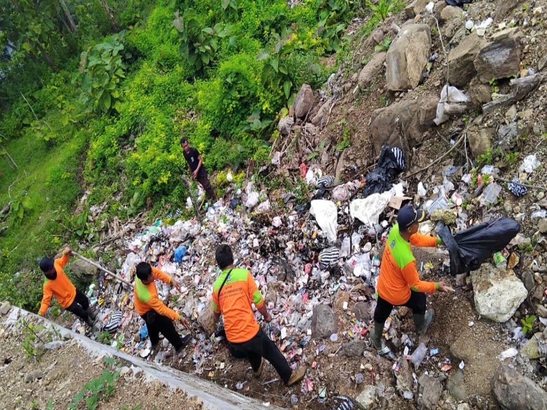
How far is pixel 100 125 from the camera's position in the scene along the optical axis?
35.2 feet

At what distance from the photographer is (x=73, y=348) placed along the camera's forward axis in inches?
170

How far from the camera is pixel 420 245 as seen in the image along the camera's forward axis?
3.20 meters

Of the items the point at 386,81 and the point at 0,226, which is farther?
the point at 0,226

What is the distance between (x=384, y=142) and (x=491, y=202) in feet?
5.59

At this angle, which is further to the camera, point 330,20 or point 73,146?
point 73,146

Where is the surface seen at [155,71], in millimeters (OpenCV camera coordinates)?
(-3135, -3556, 10377)

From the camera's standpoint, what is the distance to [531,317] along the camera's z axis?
10.3ft

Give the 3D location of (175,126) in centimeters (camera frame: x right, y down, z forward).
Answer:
(-221, -177, 879)

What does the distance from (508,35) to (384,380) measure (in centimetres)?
377

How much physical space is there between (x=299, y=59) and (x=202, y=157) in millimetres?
2684

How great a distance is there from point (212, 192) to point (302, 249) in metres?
2.61

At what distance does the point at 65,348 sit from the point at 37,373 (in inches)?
13.7

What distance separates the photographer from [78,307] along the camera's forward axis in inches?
228

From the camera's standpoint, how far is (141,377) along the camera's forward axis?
3.55m

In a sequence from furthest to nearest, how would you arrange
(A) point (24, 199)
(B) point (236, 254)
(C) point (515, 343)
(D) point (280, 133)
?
(A) point (24, 199) > (D) point (280, 133) > (B) point (236, 254) > (C) point (515, 343)

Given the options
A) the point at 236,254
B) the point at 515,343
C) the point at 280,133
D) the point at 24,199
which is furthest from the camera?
the point at 24,199

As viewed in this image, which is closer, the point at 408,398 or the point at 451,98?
the point at 408,398

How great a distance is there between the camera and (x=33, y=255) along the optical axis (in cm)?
891

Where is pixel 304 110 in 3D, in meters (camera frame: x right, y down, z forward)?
(0.53, -1.63, 6.70)

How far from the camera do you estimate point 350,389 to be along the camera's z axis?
3.62m

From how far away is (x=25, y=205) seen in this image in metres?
10.3

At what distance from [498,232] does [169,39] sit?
10.5 meters
